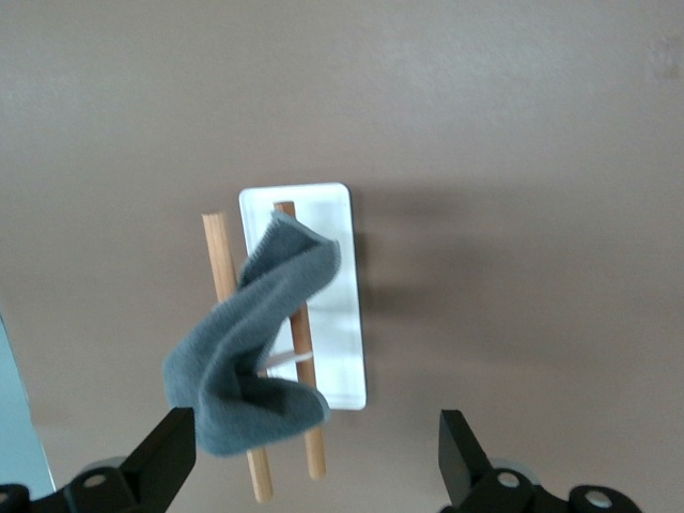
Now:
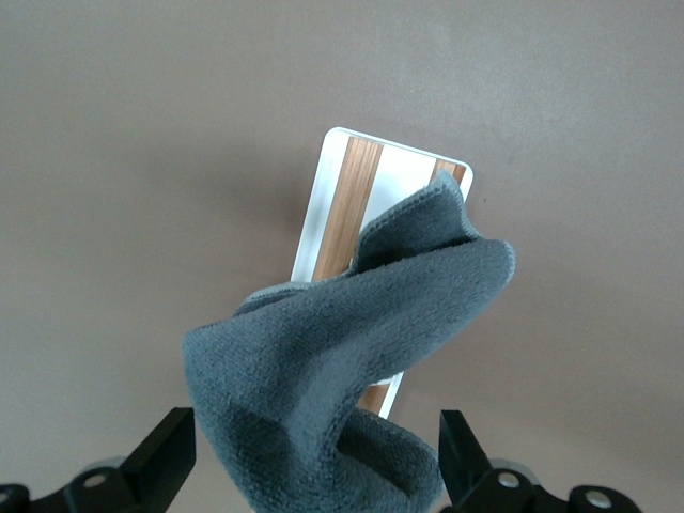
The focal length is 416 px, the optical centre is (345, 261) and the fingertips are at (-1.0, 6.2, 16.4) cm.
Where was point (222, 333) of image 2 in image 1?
[173, 351]
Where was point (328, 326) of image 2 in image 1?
[220, 328]
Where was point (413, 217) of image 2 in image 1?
[270, 245]
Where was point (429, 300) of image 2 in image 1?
[276, 296]
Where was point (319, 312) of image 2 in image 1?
[214, 322]
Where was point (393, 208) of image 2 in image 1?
[260, 243]
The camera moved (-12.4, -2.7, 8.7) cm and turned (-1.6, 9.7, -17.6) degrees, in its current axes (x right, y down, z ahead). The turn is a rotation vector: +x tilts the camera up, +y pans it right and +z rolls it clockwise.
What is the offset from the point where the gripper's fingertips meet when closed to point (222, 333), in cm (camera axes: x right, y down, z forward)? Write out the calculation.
Same point in image 1: (173, 351)
Lens distortion: small
Without the rotation = (173, 351) rotated by (1.6, -9.7, 17.6) degrees = (65, 274)
Shift in x = 65 − 222 = -157 px
Pixels from centre = 65 − 345 = -280 px
Depth = (focal length × move right − pixels from centre × move ahead) ÷ shift = (416 × (-12.4) − (-280) × 8.7) ÷ (-157) = (-5158.4 − (-2436)) ÷ (-157) = -2722.4 ÷ (-157) = 17.3 cm
Right of the camera = (x − centre x) × depth ÷ focal length = (222 − 345) × 17.3 ÷ 416 = -5.1 cm
Down from the camera = (y − centre y) × depth ÷ focal length = (333 − 261) × 17.3 ÷ 416 = 3.0 cm
From the fingertips = (right, down, depth) − fingertips = (-5.1, 3.0, 17.3) − (-1.0, 6.2, 16.4) = (-4.1, -3.2, 0.9) cm
Would the fingertips close on that exact spot? no
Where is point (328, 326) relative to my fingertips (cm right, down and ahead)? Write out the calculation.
Same point in image 1: (220, 328)
Lens distortion: small
Without the rotation = (220, 328) rotated by (1.6, -9.7, 17.6) degrees = (126, 266)
Shift in x = 126 − 328 = -202 px
Pixels from centre = 126 − 345 = -219 px
Depth = (focal length × move right − pixels from centre × move ahead) ÷ shift = (416 × (-12.4) − (-219) × 8.7) ÷ (-202) = (-5158.4 − (-1905.3)) ÷ (-202) = -3253.1 ÷ (-202) = 16.1 cm
Right of the camera = (x − centre x) × depth ÷ focal length = (328 − 345) × 16.1 ÷ 416 = -0.7 cm
Down from the camera = (y − centre y) × depth ÷ focal length = (326 − 261) × 16.1 ÷ 416 = 2.5 cm
From the fingertips = (right, down, depth) − fingertips = (-0.7, 2.5, 16.1) − (-1.0, 6.2, 16.4) = (0.3, -3.7, -0.3) cm
Would the fingertips close on that exact spot? no
